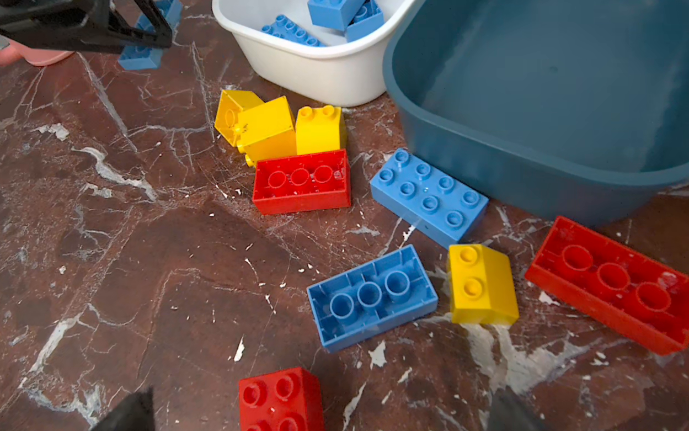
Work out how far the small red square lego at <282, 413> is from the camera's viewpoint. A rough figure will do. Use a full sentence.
The distance between the lens and the small red square lego at <282, 413> is 7 inches.
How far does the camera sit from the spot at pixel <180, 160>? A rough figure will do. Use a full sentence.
As far as I can tell, the spot at pixel <180, 160> is 12 inches from the camera.
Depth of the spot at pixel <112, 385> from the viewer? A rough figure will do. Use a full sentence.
The distance between the lens and the spot at pixel <112, 385> is 9 inches.
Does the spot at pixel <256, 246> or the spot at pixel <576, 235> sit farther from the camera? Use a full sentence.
For the spot at pixel <256, 246> versus the spot at pixel <576, 235>, the deeper object is the spot at pixel <256, 246>.
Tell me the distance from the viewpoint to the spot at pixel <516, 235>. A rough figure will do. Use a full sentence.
The spot at pixel <516, 235> is at a depth of 9 inches.
